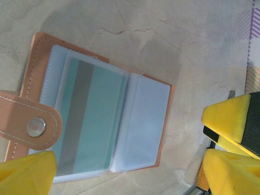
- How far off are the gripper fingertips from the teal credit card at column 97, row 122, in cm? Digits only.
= 4.7
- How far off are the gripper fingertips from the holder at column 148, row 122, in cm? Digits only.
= 8.1
